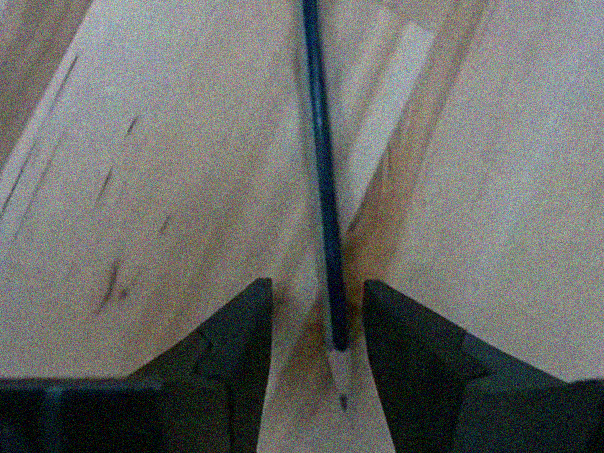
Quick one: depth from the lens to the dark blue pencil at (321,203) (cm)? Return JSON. {"estimate_cm": 10.7}
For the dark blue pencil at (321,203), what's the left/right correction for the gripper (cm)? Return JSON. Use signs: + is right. {"right_cm": -0.1}
